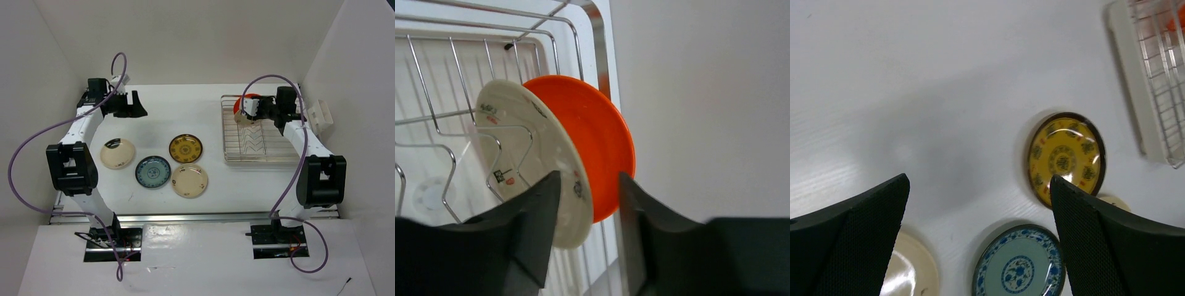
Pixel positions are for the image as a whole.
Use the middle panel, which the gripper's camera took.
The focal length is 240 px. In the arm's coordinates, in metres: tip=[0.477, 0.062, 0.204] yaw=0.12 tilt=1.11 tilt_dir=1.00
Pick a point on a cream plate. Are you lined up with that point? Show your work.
Cream plate: at (518, 145)
Going straight down, the gripper lands at: (568, 173)
Offset right in the image ≈ 0.002 m
Offset up in the image ≈ 0.014 m
Image right, in the arm's axes = (cos(yaw), sin(yaw)) = (cos(0.12), sin(0.12)) = (0.993, 0.120)
Image up, in the arm's axes = (-sin(yaw), cos(yaw)) = (-0.120, 0.993)
Move = offset right × image right + offset up × image up = 0.002 × (0.993, 0.120) + 0.014 × (-0.120, 0.993) = (0.000, 0.014) m
New position = tip + move = (0.477, 0.062) + (0.000, 0.014) = (0.477, 0.076) m
Length of the move = √(0.000² + 0.014²) = 0.014 m
Lined up (within 0.02 m)? 0.014 < 0.02, so yes
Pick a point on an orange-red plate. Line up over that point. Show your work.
Orange-red plate: at (595, 132)
Going straight down, the gripper lands at: (568, 173)
Offset right in the image ≈ 0.055 m
Offset up in the image ≈ 0.024 m
Image right, in the arm's axes = (cos(yaw), sin(yaw)) = (cos(0.12), sin(0.12)) = (0.993, 0.120)
Image up, in the arm's axes = (-sin(yaw), cos(yaw)) = (-0.120, 0.993)
Move = offset right × image right + offset up × image up = 0.055 × (0.993, 0.120) + 0.024 × (-0.120, 0.993) = (0.052, 0.030) m
New position = tip + move = (0.477, 0.062) + (0.052, 0.030) = (0.529, 0.092) m
Length of the move = √(0.052² + 0.030²) = 0.060 m
Lined up already (within 0.02 m)? 0.060 ≥ 0.02, so no
